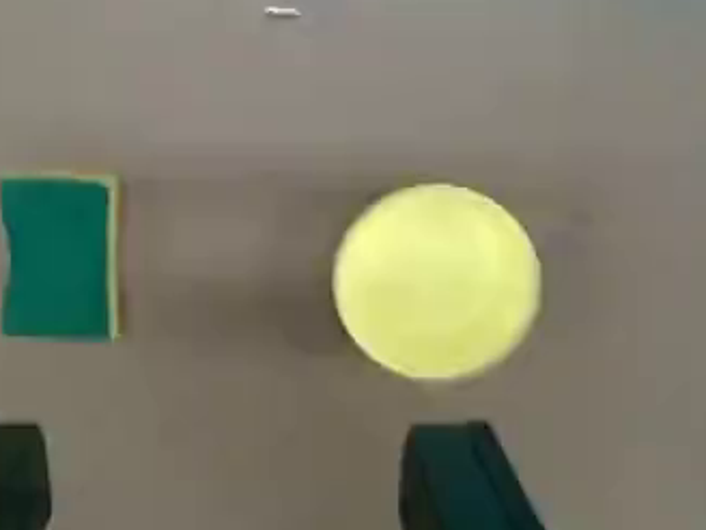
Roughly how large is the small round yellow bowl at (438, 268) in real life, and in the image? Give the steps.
Actual size ~ 12.1 cm
Edges: (334, 281), (539, 281)
Size in pixels = 539 - 334 = 205 px
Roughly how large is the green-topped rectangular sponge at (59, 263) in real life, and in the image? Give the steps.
Actual size ~ 10.3 cm
Edges: (59, 175), (59, 337)
Size in pixels = 337 - 175 = 162 px
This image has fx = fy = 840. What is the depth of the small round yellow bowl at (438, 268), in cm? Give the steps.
Depth = focal length * actual size / size in pixels = 840 * 12.1 / 205 = 49.6 cm
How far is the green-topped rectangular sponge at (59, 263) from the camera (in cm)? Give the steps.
Depth = focal length * actual size / size in pixels = 840 * 10.3 / 162 = 53.4 cm
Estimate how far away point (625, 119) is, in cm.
52.0
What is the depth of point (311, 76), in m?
0.516
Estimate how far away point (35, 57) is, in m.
0.515
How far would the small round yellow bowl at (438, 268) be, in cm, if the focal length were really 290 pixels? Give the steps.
Depth = focal length * actual size / size in pixels = 290 * 12.1 / 205 = 17.1 cm
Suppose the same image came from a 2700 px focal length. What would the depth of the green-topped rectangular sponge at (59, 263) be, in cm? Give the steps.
Depth = focal length * actual size / size in pixels = 2700 * 10.3 / 162 = 171.7 cm
